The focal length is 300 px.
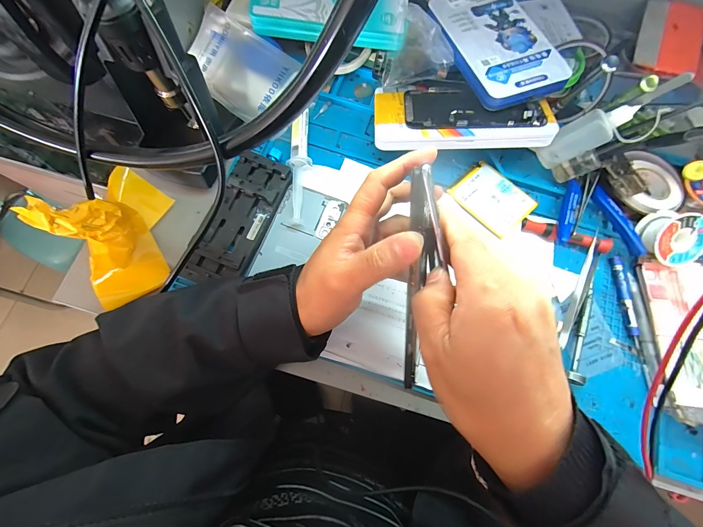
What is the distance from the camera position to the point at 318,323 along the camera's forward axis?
20.2 centimetres

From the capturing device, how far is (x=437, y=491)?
1.078ft

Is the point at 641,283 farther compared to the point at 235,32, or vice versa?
the point at 235,32

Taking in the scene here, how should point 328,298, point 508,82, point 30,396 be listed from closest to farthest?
point 328,298 < point 30,396 < point 508,82

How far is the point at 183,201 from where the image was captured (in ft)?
1.100

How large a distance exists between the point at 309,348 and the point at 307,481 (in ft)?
0.664

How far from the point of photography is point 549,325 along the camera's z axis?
156mm

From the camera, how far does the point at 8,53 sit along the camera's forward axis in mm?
452

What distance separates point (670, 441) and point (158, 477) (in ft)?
1.435

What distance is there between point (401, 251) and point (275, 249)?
186mm

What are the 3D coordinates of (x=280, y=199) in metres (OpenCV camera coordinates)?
(-0.078, -0.070, 0.330)

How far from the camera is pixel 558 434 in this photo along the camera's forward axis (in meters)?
0.148

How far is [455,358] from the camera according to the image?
152mm

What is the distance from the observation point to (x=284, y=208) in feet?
1.104

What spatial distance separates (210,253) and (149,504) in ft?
0.656

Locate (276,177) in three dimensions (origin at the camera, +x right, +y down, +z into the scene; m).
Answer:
(-0.083, -0.095, 0.333)

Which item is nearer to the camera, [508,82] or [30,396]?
[30,396]

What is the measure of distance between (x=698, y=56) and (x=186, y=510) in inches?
27.74

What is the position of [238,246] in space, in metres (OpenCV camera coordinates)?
(-0.116, -0.018, 0.310)

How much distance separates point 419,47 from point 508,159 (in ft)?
0.565

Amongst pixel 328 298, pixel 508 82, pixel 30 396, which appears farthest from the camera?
pixel 508 82

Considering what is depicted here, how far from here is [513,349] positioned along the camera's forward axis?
0.468 ft

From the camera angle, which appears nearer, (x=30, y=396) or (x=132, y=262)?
(x=30, y=396)
